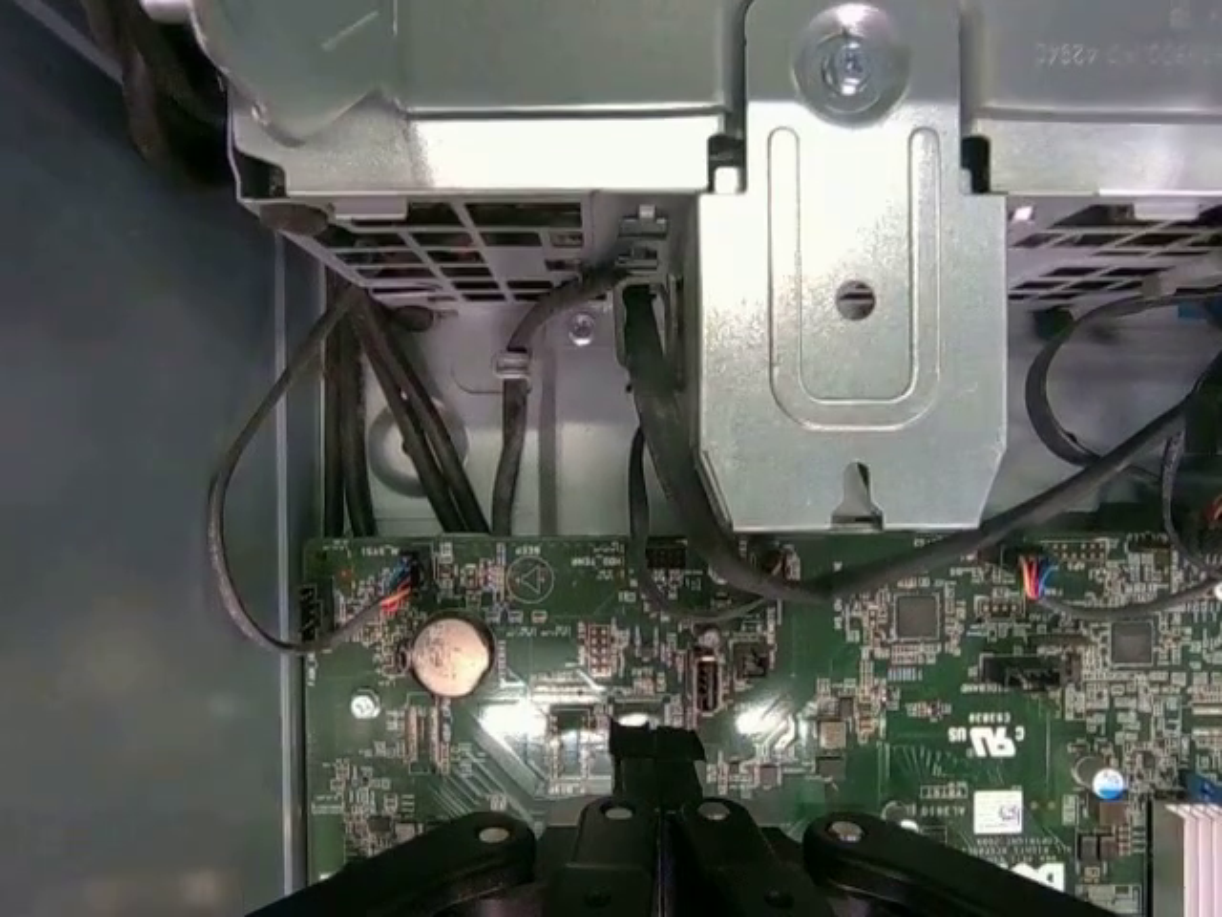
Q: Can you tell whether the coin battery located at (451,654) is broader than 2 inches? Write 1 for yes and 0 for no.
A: 0
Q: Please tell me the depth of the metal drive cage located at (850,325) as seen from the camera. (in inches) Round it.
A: 5
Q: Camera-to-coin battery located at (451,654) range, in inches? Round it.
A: 8
